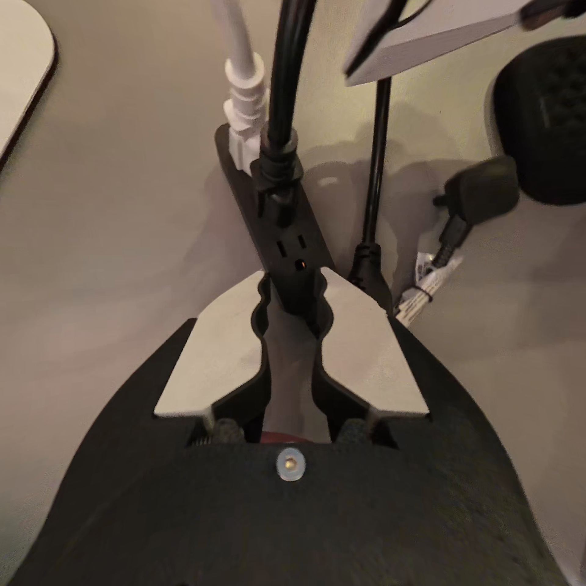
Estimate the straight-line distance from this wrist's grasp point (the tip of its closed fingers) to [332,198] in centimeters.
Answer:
7.0

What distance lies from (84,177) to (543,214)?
33.7 cm

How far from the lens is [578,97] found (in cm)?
18.5

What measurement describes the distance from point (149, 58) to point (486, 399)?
33.4 cm

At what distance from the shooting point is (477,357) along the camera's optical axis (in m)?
0.19

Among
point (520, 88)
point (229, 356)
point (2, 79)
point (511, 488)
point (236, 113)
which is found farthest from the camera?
point (520, 88)

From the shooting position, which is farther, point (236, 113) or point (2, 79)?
point (2, 79)

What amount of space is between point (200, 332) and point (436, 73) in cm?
25.6

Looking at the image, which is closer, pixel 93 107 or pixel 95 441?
pixel 95 441

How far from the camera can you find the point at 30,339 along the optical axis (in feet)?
0.47

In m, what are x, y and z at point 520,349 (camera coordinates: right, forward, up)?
(0.179, 0.194, -0.044)

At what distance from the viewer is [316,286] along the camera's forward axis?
12.6 centimetres

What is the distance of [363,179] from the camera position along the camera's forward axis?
0.585 ft

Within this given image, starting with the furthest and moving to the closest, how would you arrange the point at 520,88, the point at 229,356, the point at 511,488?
the point at 520,88 > the point at 229,356 > the point at 511,488

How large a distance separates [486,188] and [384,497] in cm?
17.4

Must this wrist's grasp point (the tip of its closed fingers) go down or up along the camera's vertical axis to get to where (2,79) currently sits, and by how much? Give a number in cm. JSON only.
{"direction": "up", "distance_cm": 11.1}

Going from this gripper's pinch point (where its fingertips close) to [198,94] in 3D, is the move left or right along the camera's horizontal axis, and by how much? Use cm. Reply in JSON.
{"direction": "left", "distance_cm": 6.3}

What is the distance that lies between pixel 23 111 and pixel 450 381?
0.25m

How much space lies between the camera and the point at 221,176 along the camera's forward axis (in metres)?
0.16

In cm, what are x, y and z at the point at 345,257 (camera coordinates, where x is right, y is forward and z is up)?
(3.7, 17.4, 2.5)

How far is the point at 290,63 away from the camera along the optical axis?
6.9cm

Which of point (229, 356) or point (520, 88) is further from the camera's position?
point (520, 88)

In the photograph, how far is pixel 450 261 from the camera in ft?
0.56

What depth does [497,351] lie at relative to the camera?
0.19 m

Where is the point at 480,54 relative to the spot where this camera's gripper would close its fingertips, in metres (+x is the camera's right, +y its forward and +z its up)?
(0.150, 0.054, 0.180)

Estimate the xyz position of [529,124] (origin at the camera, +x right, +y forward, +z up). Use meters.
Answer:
(0.177, 0.183, 0.126)

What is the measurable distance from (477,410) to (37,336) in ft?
0.69
